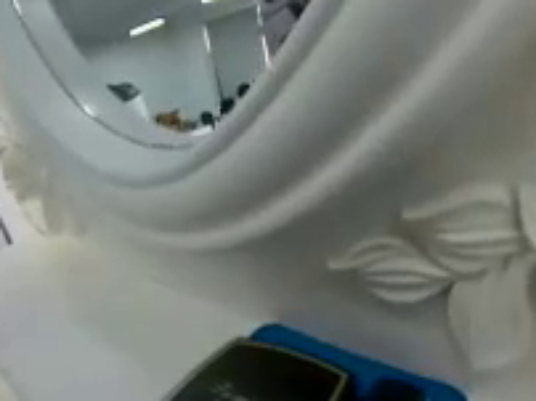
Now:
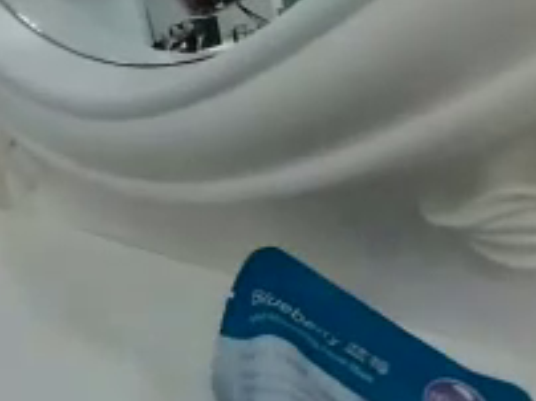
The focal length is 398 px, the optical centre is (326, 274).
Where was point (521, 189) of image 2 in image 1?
[381, 240]
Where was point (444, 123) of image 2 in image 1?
[311, 196]
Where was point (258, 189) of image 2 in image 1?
[219, 241]
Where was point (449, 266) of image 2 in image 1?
[356, 301]
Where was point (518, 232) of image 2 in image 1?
[389, 274]
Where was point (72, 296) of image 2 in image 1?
[104, 316]
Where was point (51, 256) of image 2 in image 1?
[94, 286]
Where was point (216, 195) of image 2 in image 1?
[196, 244]
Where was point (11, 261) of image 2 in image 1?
[63, 288]
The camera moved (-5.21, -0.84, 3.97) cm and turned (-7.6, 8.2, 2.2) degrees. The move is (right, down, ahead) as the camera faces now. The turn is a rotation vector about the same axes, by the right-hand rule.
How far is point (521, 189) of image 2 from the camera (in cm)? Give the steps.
Same point in image 1: (381, 240)
Lens distortion: too large to triangulate
Depth ≈ 9.8 cm
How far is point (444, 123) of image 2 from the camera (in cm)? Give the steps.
Same point in image 1: (311, 196)
Lens distortion: too large to triangulate
Depth ≈ 8.7 cm
